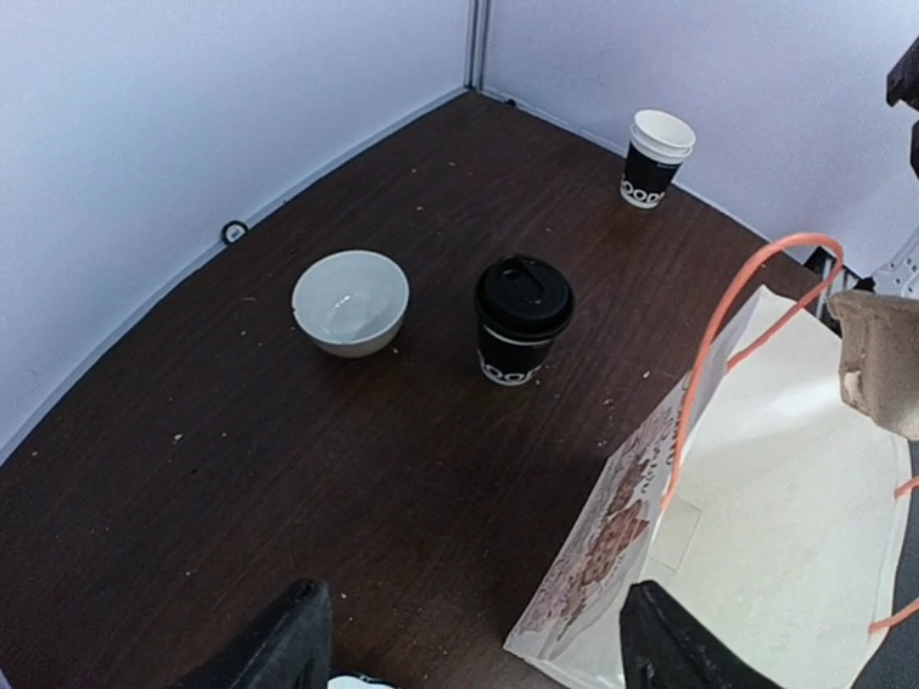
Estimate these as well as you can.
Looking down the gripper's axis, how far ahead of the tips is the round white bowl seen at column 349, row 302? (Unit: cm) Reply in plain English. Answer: The axial distance from the jaws to the round white bowl seen at column 349, row 302 is 42.1 cm.
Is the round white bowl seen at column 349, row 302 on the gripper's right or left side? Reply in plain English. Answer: Aligning the TCP with the round white bowl seen at column 349, row 302 requires a shift to the left.
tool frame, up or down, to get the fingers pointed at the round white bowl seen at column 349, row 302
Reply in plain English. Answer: To aim directly at the round white bowl seen at column 349, row 302, the end effector must shift, in its own frame, down.
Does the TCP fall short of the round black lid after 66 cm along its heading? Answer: no
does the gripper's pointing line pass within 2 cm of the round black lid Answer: no
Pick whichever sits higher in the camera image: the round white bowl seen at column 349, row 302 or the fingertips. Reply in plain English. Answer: In the camera image, the round white bowl seen at column 349, row 302 appears higher than the fingertips.
